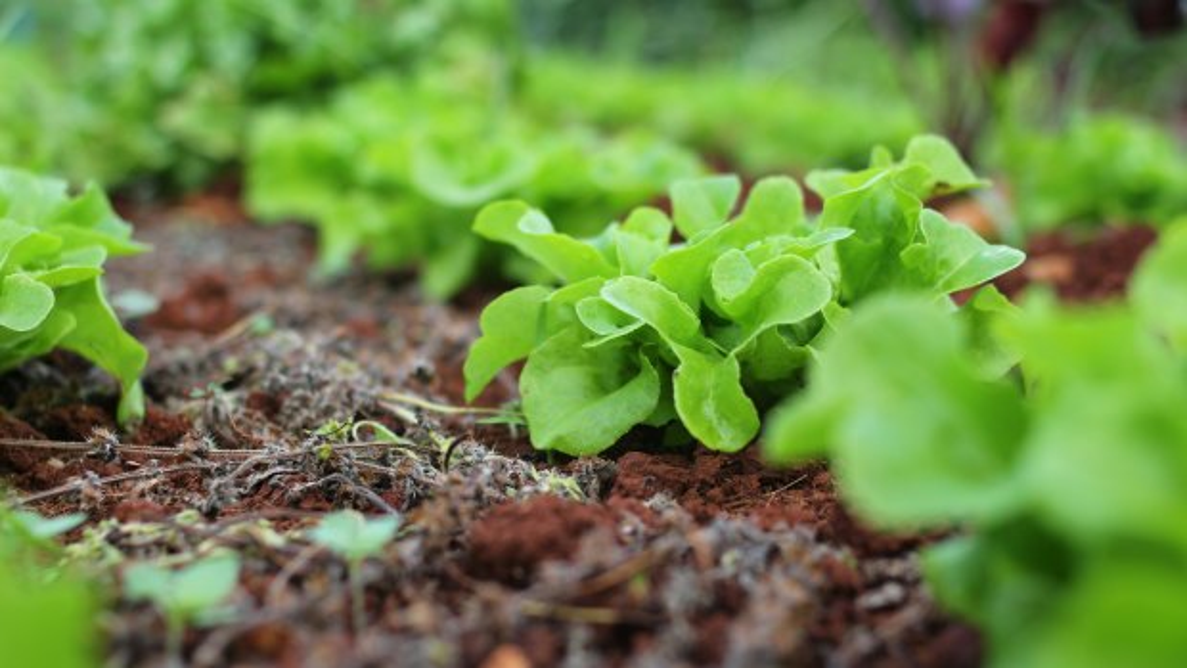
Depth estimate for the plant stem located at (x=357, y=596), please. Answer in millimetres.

567 mm, roughly.

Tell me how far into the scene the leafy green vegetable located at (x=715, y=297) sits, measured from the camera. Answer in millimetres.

About 704 mm from the camera.

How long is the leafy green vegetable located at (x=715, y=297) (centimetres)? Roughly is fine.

It's about 22 cm long.

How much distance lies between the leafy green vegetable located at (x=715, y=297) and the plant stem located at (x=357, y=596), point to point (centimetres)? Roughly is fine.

I'd say 21 cm.

